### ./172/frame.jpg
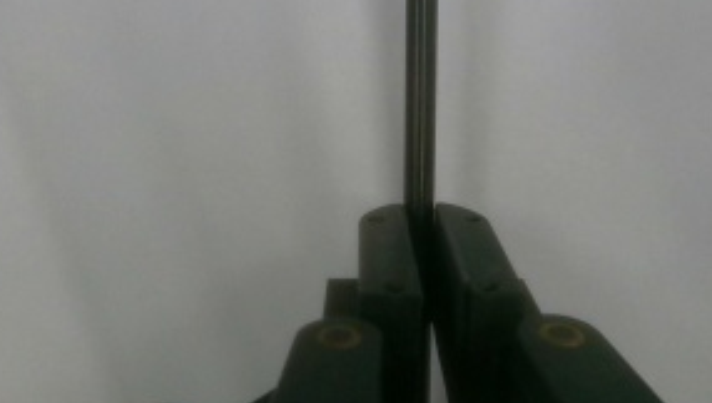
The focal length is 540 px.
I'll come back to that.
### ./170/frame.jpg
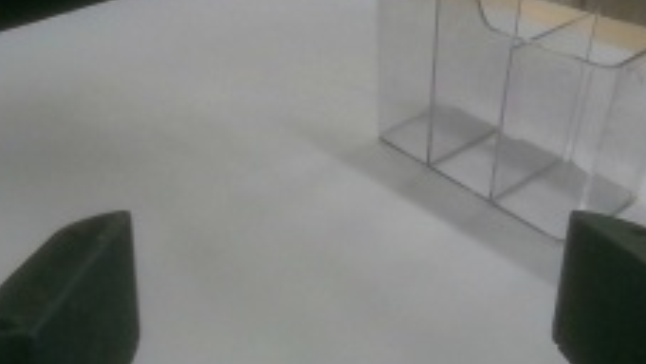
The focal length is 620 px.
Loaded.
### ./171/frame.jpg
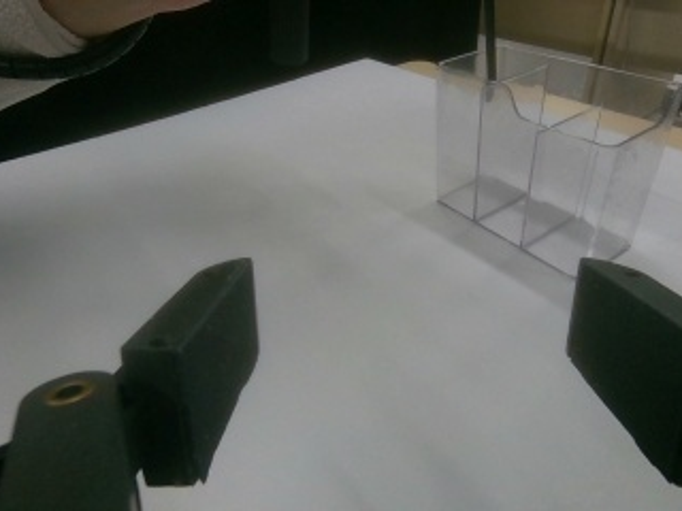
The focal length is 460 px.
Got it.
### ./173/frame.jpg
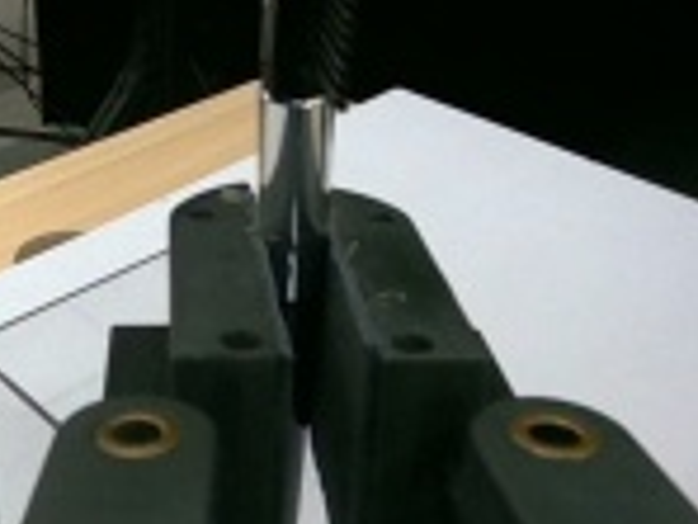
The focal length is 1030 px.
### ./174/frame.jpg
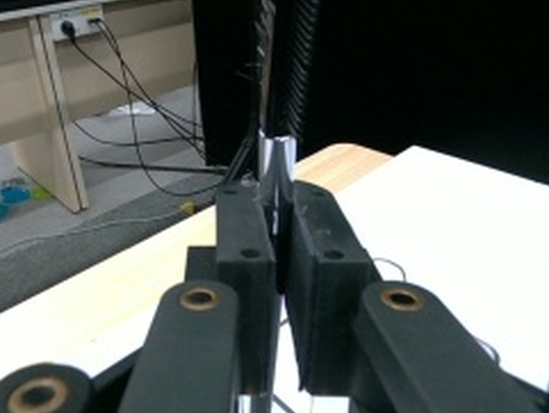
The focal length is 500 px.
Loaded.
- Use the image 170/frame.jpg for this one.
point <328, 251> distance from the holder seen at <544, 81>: 4.6 inches
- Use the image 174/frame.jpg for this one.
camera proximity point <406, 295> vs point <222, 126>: point <406, 295>
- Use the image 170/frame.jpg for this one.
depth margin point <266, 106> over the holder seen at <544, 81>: 5.7 inches
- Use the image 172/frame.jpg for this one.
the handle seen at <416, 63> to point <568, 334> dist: 1.8 inches
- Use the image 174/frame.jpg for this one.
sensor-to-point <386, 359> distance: 2.6 inches
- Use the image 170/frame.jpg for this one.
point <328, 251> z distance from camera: 11.1 inches
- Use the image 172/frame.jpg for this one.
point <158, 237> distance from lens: 5.1 inches
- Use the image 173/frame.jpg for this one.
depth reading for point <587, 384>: 15.3 inches
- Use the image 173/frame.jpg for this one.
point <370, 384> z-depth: 3.1 inches
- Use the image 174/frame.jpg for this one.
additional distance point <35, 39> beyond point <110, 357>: 40.6 inches
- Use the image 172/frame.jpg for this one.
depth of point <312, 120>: 5.0 inches
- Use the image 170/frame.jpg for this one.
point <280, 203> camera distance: 12.3 inches
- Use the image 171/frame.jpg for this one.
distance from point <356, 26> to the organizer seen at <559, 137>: 36.7 inches
